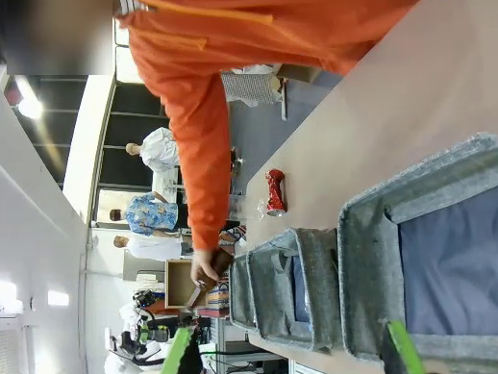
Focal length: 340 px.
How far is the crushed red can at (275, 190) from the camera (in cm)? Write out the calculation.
Real size ≈ 12.6 cm
Edge pixels: (275, 169), (276, 215)
Size in the image = √((276 − 275)² + (215 − 169)²) = 46 px
Distance from the camera = focal length × real size / size in the image = 340 × 12.6 / 46 = 93.1 cm
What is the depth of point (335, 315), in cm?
56.9
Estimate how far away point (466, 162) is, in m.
0.325
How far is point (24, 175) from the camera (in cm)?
276.5
